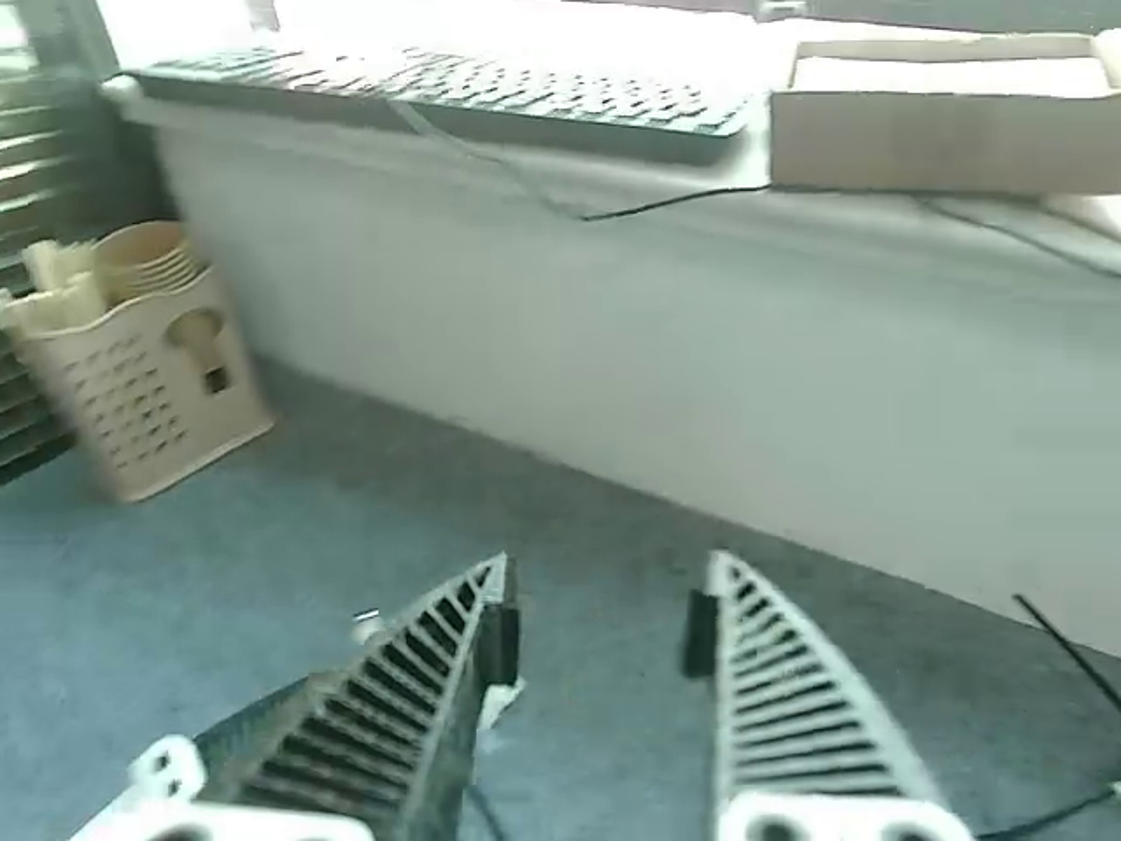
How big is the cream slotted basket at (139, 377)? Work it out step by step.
Actual size ≈ 14.5 cm
Edges: (116, 307), (181, 479)
Size in the image = √((181 - 116)² + (479 - 307)²) = 184 px
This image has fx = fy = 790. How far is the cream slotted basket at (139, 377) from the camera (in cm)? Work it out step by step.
Depth = focal length · actual size / size in the image = 790 · 14.5 / 184 = 62.3 cm
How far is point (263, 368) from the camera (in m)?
0.780
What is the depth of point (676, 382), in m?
0.549
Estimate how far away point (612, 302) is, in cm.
53.5
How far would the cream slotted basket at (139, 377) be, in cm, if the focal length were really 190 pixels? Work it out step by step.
Depth = focal length · actual size / size in the image = 190 · 14.5 / 184 = 15.0 cm
